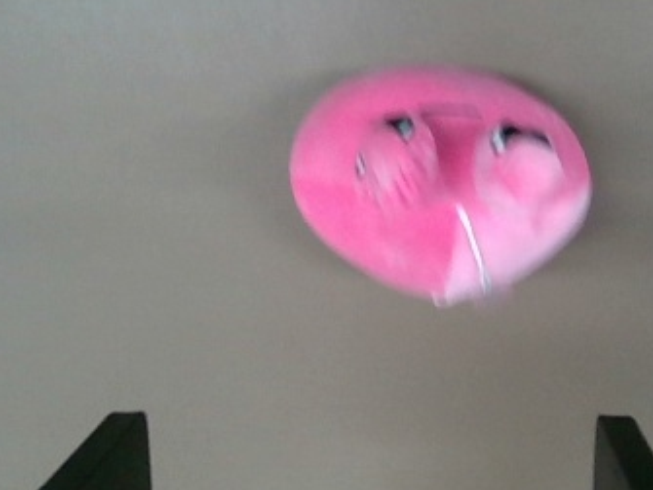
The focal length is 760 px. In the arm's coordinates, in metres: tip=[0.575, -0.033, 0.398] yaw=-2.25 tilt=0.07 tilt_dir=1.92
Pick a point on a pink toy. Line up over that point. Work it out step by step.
Pink toy: pixel (437, 176)
Where the gripper would land: (418, 216)
Error right in the picture ~ 0.011 m
Error up in the picture ~ 0.024 m
Picture right, in the arm's axes = (cos(yaw), sin(yaw)) = (cos(-2.25), sin(-2.25)) = (-0.628, -0.778)
Picture up, in the arm's axes = (-sin(yaw), cos(yaw)) = (0.778, -0.628)
Move = error right * picture right + error up * picture up = 0.011 * (-0.628, -0.778) + 0.024 * (0.778, -0.628) = (0.012, -0.024) m
Target = tip + move = (0.575, -0.033) + (0.012, -0.024) = (0.587, -0.057) m
Length of the move = sqrt(0.012**2 + (-0.024)**2) = 0.027 m
Lined up before the move (within 0.02 m)? 0.027 >= 0.02, so no
